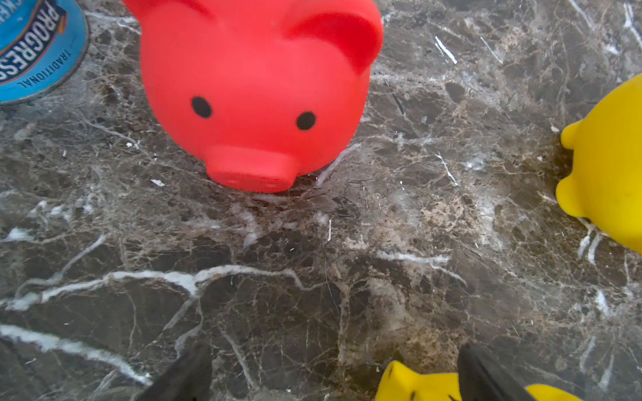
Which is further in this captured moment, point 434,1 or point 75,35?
point 434,1

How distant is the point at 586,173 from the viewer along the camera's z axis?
0.181 meters

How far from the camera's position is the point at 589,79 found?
243 millimetres

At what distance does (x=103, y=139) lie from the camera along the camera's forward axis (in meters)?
0.176

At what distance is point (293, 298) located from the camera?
16.8 cm

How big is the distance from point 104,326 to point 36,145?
4.08 inches

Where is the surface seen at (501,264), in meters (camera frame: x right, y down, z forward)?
(0.120, 0.040, 0.190)

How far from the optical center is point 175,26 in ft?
0.306

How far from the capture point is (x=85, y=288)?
0.512 feet

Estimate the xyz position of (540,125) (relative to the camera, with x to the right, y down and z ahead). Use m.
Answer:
(0.174, -0.056, 0.223)

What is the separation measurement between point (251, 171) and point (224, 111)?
2.5cm

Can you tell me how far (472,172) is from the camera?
0.204 m

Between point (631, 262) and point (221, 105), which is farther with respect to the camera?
point (631, 262)

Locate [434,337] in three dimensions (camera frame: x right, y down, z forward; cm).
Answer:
(6.8, 7.6, 17.2)

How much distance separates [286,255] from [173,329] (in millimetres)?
67

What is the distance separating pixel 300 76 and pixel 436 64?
170mm

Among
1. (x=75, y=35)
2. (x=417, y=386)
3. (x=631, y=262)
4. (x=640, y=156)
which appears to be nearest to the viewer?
(x=417, y=386)

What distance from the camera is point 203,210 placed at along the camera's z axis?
0.173m

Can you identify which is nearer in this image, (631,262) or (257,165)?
(257,165)

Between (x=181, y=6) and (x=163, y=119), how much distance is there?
4.4 centimetres

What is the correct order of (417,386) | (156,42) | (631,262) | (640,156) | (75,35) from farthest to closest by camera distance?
(631,262)
(75,35)
(640,156)
(417,386)
(156,42)

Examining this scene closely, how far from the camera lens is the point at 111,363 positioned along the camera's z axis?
150mm

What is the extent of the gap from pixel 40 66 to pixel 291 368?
20.7cm
